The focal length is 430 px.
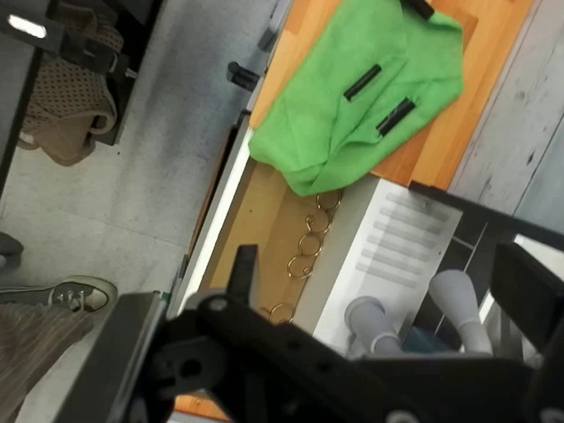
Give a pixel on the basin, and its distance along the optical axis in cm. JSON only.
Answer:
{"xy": [331, 264], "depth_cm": 54.4}

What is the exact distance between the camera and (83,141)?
0.972 meters

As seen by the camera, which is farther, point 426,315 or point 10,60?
point 426,315

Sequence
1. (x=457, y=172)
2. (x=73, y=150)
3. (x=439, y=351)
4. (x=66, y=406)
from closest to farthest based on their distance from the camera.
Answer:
(x=66, y=406)
(x=439, y=351)
(x=457, y=172)
(x=73, y=150)

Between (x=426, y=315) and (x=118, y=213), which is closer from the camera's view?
(x=426, y=315)

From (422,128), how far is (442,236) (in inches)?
5.40

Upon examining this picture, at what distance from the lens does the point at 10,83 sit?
27.8 centimetres

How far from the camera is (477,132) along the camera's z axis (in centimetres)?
49.1

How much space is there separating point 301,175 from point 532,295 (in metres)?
0.363

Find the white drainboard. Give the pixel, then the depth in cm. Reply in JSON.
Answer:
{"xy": [378, 258], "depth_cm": 51.6}

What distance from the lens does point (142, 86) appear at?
998 mm

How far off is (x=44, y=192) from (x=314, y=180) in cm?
80.7

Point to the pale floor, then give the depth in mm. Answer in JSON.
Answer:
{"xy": [78, 217], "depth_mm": 1057}

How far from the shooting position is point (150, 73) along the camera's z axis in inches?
39.06

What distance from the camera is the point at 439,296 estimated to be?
371mm

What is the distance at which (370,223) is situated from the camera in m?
0.506

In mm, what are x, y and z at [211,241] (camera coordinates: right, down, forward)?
(-80, 34, 498)

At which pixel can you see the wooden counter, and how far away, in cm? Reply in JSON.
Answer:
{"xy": [446, 144], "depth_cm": 48.9}

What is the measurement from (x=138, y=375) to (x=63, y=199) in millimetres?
1075

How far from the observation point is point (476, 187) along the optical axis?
46.4cm

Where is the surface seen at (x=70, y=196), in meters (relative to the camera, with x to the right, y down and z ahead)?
(-0.496, -0.035, 1.046)
